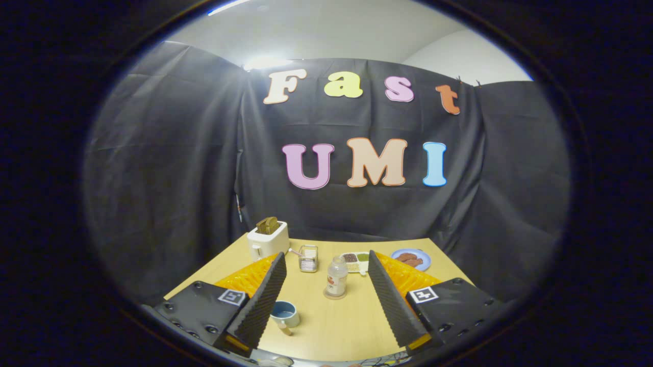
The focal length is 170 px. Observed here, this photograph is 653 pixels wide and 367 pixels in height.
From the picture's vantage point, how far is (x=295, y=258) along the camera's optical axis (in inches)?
27.87

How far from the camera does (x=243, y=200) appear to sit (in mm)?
1024

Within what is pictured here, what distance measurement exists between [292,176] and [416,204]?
772 mm

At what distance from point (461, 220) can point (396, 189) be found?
549mm

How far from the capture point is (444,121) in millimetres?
788

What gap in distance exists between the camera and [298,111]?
911 mm

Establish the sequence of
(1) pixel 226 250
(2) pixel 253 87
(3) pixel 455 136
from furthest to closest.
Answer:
(2) pixel 253 87 > (3) pixel 455 136 > (1) pixel 226 250

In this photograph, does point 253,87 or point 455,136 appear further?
point 253,87

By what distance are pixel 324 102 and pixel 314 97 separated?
0.263 feet

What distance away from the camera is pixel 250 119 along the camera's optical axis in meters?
0.923

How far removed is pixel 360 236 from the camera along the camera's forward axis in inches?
39.17

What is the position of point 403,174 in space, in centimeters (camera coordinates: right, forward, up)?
(41.9, 89.0, 10.5)

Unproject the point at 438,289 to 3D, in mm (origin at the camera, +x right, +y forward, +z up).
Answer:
(60, 60, -63)

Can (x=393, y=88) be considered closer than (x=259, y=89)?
Yes

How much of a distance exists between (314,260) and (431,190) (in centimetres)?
79.1

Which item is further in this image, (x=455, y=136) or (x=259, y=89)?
(x=259, y=89)

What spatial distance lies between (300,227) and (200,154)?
0.807 meters

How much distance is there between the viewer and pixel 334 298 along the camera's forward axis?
44.1cm

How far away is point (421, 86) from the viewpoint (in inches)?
30.22

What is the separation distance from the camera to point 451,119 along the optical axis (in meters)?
0.773

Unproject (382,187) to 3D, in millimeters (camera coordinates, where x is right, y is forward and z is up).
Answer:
(297, 918, 14)

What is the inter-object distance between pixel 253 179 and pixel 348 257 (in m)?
0.786

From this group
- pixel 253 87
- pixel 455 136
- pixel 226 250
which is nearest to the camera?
pixel 226 250
